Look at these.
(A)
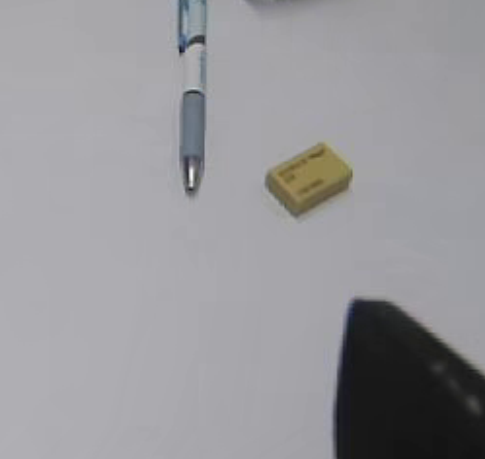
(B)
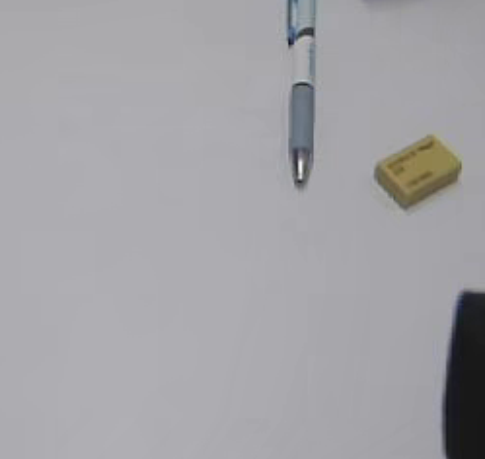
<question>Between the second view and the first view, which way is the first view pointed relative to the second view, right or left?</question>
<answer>Right</answer>
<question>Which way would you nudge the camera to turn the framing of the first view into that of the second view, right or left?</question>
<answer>Left</answer>
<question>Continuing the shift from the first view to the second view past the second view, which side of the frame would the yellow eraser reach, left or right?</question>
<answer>Right</answer>
